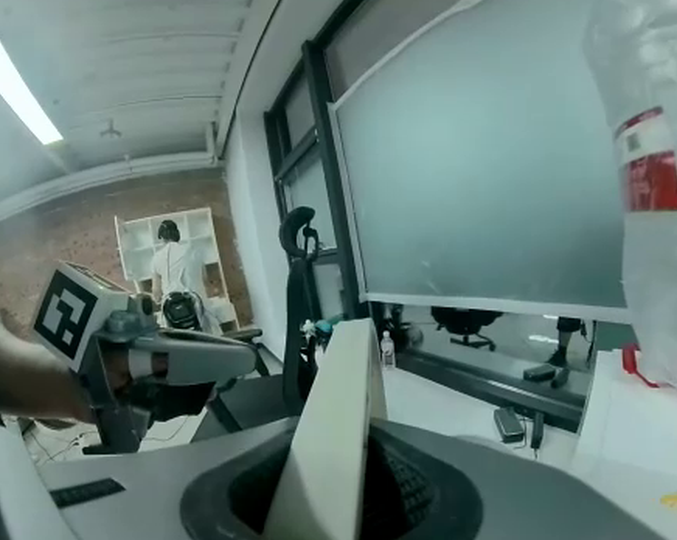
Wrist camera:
How far does the spot at pixel x=258, y=137 lie from the point of view of this shot? Approx. 2.11 m.
What's the camera's distance to the spot at pixel x=388, y=87? Approx. 0.99 m.
Compute the depth of the spot at pixel x=410, y=238 in camera coordinates. Approx. 1.09 m.
